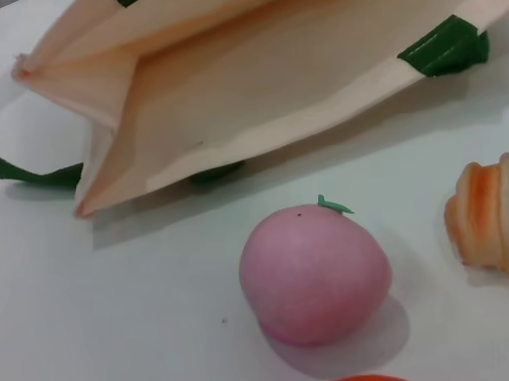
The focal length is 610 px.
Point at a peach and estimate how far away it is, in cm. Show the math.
Location: (314, 272)
Opposite edges: (281, 210), (346, 335)
Span in pixels = sqrt((346 - 281)**2 + (335 - 210)**2) = 141 px
Real span ~ 6.2 cm
Distance = focal length * real span / span in pixels = 610 * 6.2 / 141 = 26.8 cm
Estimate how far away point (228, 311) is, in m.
0.315
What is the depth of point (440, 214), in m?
0.319
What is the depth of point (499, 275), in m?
0.283
